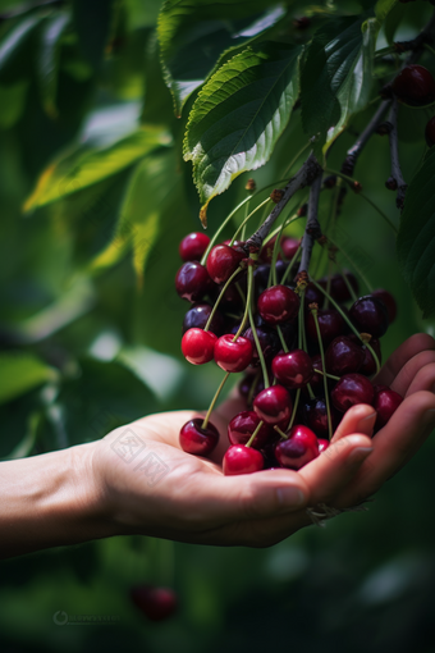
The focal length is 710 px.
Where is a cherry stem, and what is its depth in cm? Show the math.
Pixel: (325, 378)
Opposite edges: (315, 309), (330, 438)
Size in pixels = sqrt((330 - 315)^2 + (438 - 309)^2) = 130 px
Real size: about 6.7 cm
Depth = focal length * real size / size in pixels = 710 * 6.7 / 130 = 36.6 cm
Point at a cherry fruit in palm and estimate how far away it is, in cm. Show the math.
Pixel: (297, 448)
Opposite edges: (280, 465), (312, 433)
Size in pixels = sqrt((312 - 280)^2 + (465 - 433)^2) = 45 px
Real size: about 2.2 cm
Depth = focal length * real size / size in pixels = 710 * 2.2 / 45 = 34.7 cm
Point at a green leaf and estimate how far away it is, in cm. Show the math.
Pixel: (241, 117)
Opposite edges: (201, 219), (283, 45)
Size in pixels = sqrt((283 - 201)^2 + (219 - 45)^2) = 192 px
Real size: about 9.1 cm
Depth = focal length * real size / size in pixels = 710 * 9.1 / 192 = 33.7 cm
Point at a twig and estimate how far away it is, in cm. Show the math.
Pixel: (289, 191)
Opposite edges: (246, 251), (315, 158)
Size in pixels = sqrt((315 - 246)^2 + (251 - 158)^2) = 116 px
Real size: about 5.8 cm
Depth = focal length * real size / size in pixels = 710 * 5.8 / 116 = 35.5 cm
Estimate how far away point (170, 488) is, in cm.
34.4
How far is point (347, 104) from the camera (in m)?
0.312
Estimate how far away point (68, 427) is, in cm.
52.1
